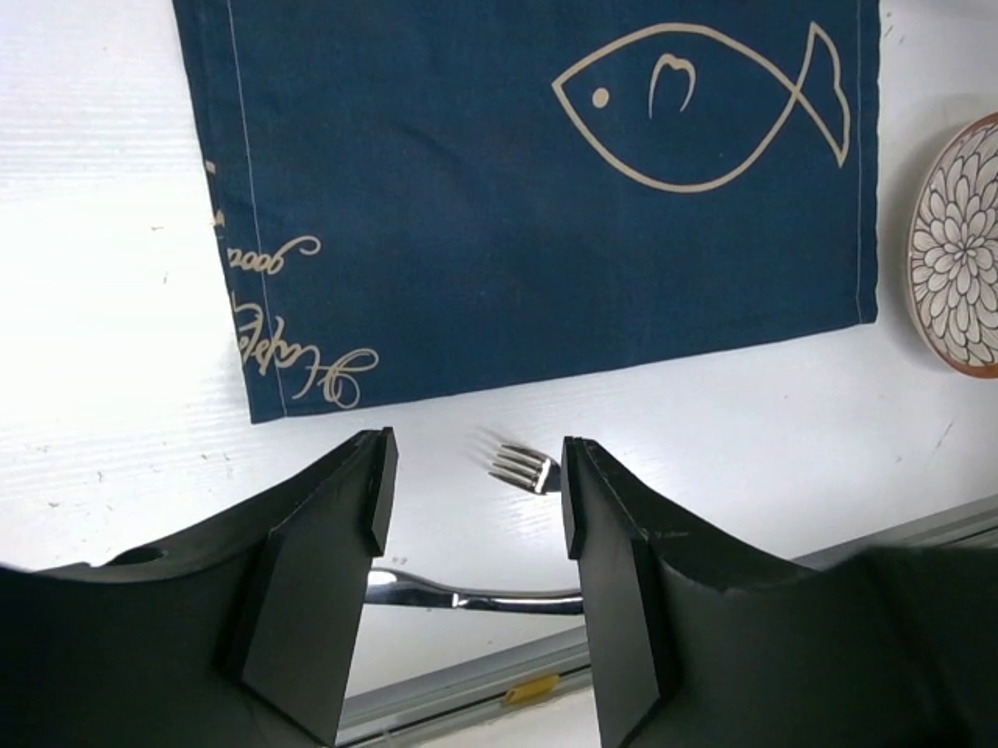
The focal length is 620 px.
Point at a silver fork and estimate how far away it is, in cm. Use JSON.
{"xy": [524, 468], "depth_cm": 40.3}
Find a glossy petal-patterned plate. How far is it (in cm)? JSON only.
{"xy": [955, 226], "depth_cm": 48.9}
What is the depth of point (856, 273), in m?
0.468
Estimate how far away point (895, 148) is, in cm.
46.7
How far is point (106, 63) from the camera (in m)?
0.298
